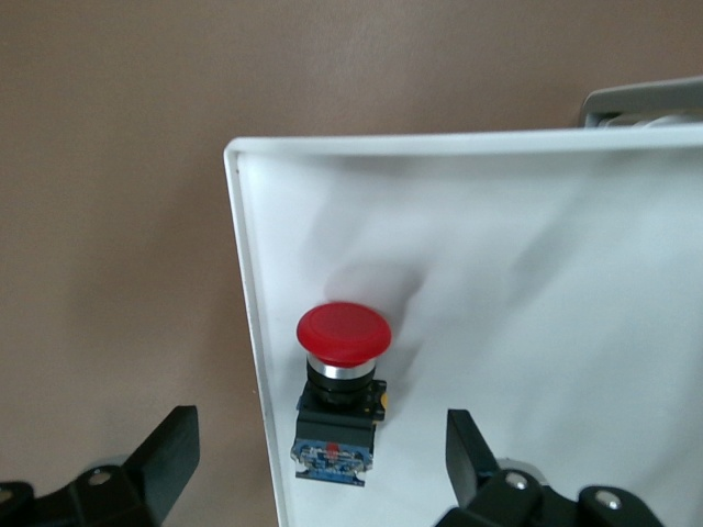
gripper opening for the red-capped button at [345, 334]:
4 cm
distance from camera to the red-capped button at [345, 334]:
17 cm
